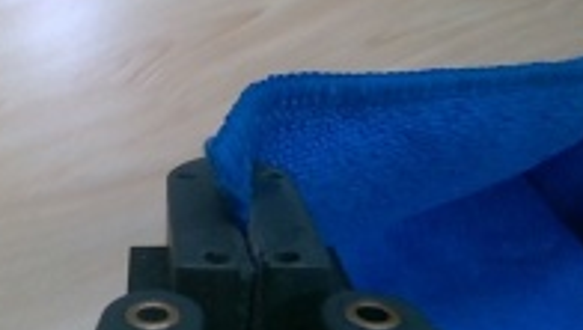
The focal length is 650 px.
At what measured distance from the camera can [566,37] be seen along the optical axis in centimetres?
46.6

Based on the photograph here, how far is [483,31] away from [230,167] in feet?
1.203

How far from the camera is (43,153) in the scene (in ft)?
0.849

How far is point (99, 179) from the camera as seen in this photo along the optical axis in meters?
0.260

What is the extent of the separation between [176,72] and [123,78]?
2.9 cm

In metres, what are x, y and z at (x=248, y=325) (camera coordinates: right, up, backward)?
(-0.006, -0.020, -0.082)

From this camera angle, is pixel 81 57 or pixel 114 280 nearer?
pixel 114 280

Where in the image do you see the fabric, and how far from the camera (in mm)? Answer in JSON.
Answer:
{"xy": [248, 209], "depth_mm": 96}

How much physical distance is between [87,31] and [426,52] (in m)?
0.199

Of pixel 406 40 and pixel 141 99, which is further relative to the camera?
pixel 406 40

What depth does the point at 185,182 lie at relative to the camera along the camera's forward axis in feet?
0.365

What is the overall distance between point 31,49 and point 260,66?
0.388ft

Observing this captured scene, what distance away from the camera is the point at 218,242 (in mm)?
87

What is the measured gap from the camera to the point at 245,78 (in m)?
0.335

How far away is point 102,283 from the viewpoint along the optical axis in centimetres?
22.9

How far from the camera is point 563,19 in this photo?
1.585 ft

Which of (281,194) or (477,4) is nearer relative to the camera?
(281,194)

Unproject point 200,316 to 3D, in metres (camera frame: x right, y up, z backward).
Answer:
(-0.010, -0.017, -0.071)
